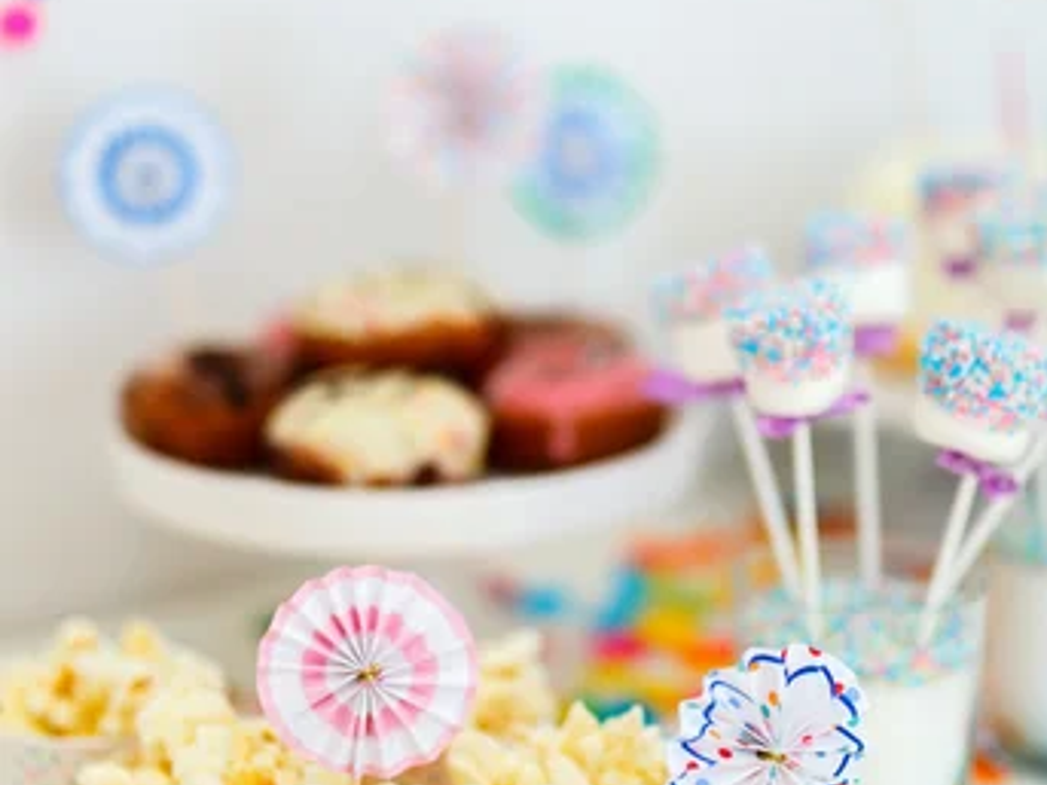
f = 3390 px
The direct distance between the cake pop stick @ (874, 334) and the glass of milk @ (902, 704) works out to 15.2 cm.
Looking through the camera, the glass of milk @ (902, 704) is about 113.9 cm away.
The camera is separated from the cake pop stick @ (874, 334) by 122.7 cm.
